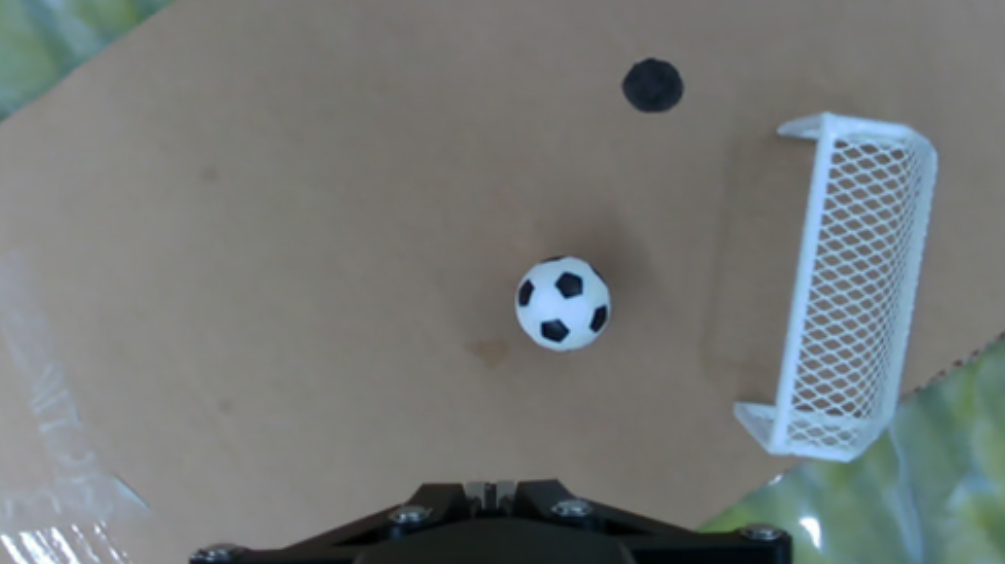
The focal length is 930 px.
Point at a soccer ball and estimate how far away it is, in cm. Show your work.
Position in the image: (561, 289)
Endpoints: (564, 258), (564, 350)
Apparent span = 350 - 258 = 92 px
Real span: about 3.4 cm
Distance from the camera = focal length * real span / apparent span = 930 * 3.4 / 92 = 34.4 cm
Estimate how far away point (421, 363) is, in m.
0.377
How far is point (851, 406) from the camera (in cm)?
36.1
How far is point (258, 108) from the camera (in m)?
0.375
